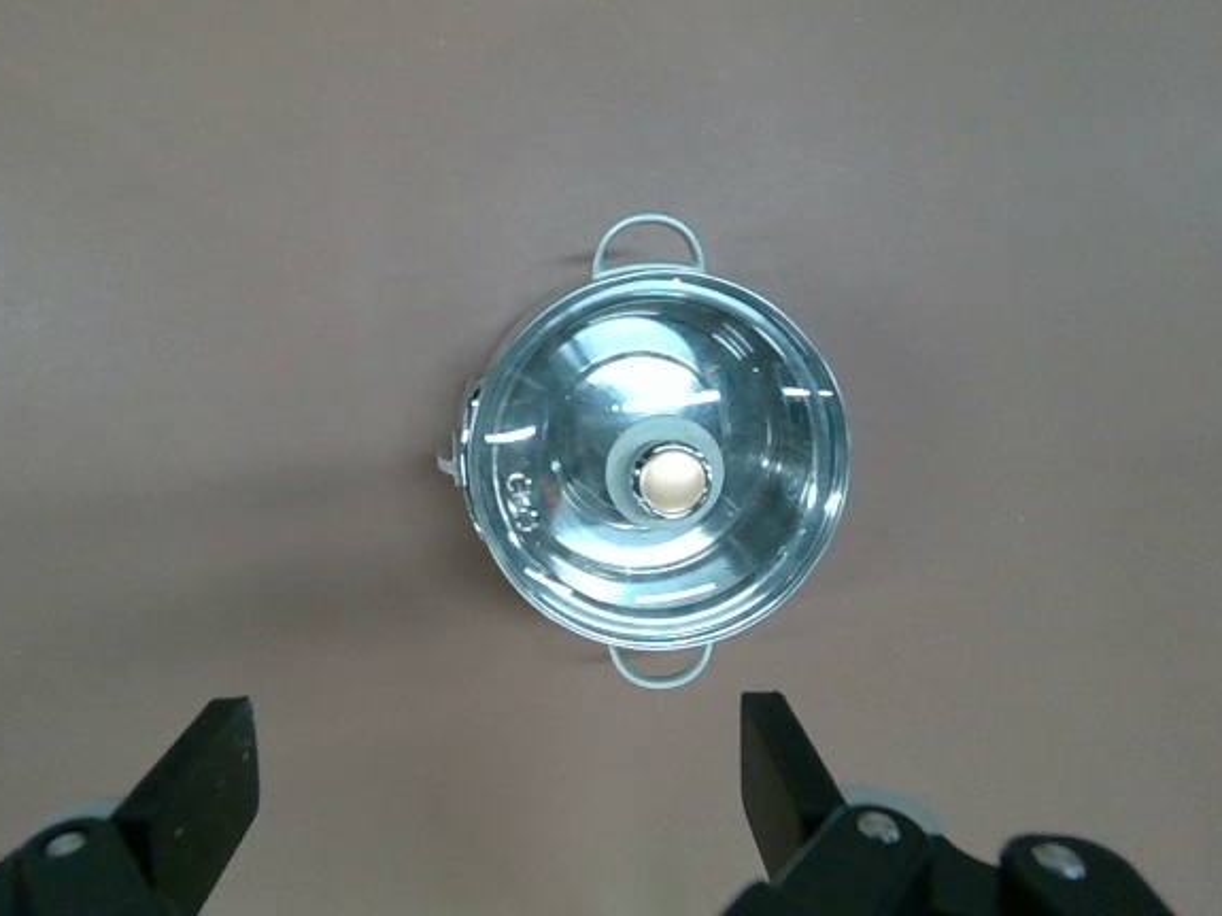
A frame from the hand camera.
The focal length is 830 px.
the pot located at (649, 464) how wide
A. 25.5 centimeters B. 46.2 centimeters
A
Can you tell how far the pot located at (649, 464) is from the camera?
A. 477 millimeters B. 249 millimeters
A
